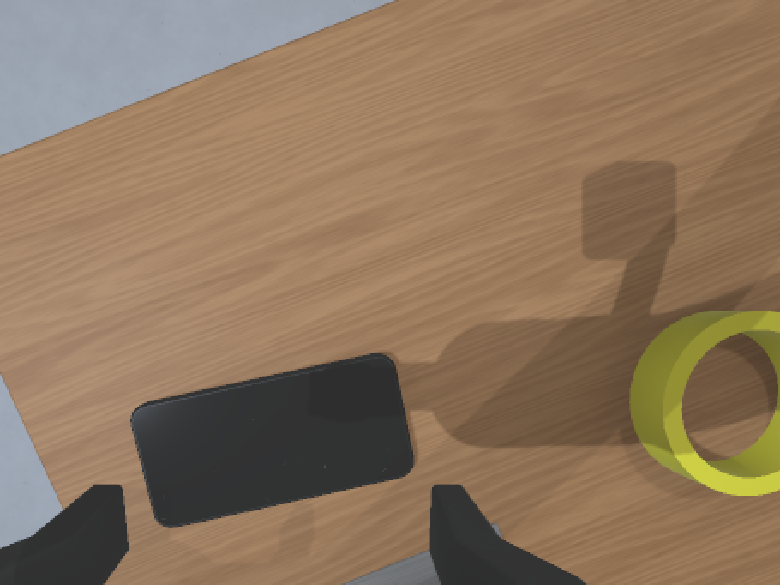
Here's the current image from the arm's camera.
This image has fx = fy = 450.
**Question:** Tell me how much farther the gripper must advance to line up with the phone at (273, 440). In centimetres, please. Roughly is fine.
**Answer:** Still 11 centimetres.

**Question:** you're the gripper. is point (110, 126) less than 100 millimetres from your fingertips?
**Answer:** No.

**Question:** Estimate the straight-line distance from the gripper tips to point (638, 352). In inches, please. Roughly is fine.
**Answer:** 9 inches away.

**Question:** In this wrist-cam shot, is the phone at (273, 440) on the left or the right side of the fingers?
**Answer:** Left, judging by the image.

